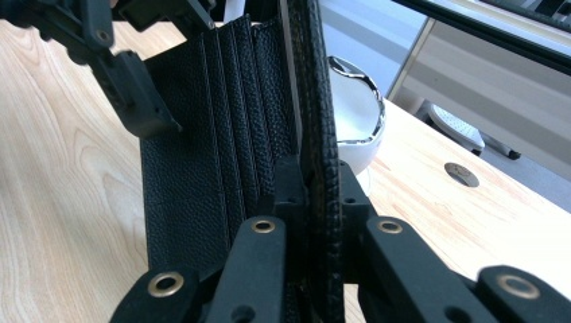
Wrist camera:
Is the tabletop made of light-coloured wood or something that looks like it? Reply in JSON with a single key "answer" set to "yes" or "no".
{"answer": "yes"}
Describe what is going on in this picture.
A dark gripper is closed around a black, textured item that looks like an open wallet with card slots. It is held above a pale wood-grain table, with a rounded white object with a shiny silver trim partly hidden behind it. Beyond the table, part of a room with light grey surfaces can be seen.
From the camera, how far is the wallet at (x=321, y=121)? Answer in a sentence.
Its depth is about 76 millimetres.
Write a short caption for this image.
Gripper holding a black wallet over a table
